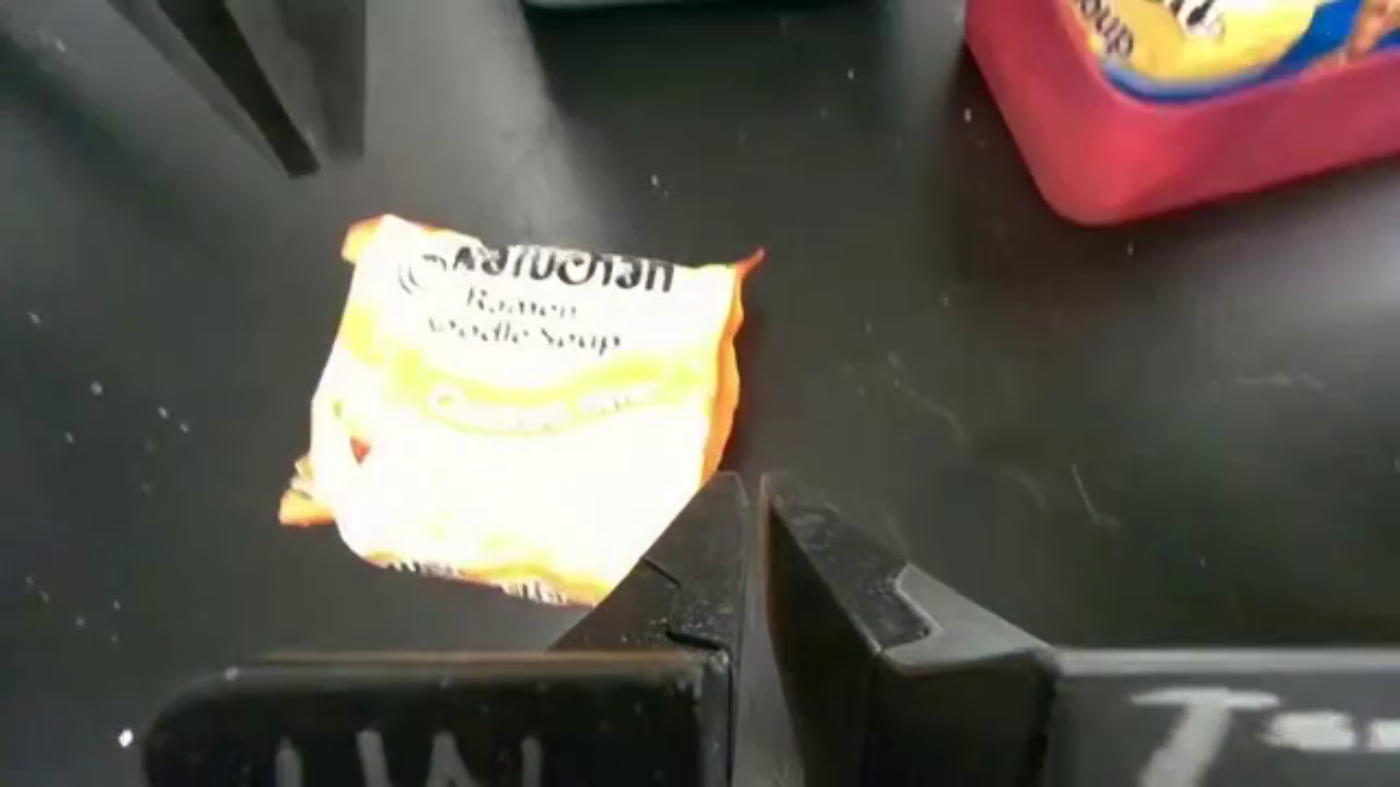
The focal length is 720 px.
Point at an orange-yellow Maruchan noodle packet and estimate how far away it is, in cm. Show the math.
Location: (528, 392)
Edges: (332, 356), (722, 443)
Apparent size = sqrt((722 - 332)^2 + (443 - 356)^2) = 400 px
Actual size ≈ 12.8 cm
Depth = focal length * actual size / apparent size = 720 * 12.8 / 400 = 23.0 cm
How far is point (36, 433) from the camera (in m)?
0.282
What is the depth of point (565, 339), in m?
0.219
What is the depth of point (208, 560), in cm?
25.2
